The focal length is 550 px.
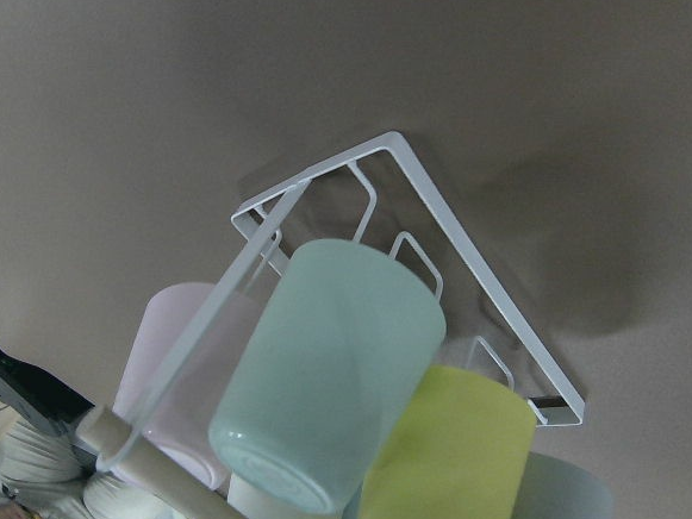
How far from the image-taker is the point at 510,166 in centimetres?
26.1

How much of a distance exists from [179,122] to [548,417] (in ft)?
0.999

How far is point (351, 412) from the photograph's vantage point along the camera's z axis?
0.656 feet

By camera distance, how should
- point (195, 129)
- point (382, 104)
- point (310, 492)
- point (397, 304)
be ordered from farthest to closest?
1. point (195, 129)
2. point (382, 104)
3. point (397, 304)
4. point (310, 492)

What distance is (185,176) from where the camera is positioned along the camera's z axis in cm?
36.0

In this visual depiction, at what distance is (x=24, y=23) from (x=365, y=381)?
11.49 inches

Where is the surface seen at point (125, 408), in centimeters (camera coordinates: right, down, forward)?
(-10.0, 6.8, 25.3)

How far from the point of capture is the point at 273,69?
27.6 centimetres

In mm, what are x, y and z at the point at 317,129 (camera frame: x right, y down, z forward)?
(-15, -69, 292)

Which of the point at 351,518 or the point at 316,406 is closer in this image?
the point at 316,406

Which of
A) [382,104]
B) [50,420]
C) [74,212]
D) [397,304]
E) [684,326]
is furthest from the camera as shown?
[50,420]

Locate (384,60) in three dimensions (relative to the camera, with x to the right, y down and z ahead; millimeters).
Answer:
(17, -90, 249)

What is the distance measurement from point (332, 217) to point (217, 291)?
0.097 metres

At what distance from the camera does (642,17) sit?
0.197 metres

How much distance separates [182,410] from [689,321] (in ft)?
0.831

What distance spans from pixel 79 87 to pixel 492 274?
27.3cm

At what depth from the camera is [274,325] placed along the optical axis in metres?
0.217

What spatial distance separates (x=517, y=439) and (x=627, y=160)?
0.130 metres

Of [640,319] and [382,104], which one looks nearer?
[382,104]

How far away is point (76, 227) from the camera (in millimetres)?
461

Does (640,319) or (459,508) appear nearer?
(459,508)

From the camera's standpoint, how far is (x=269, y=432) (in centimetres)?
19.1

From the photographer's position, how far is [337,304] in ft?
0.692
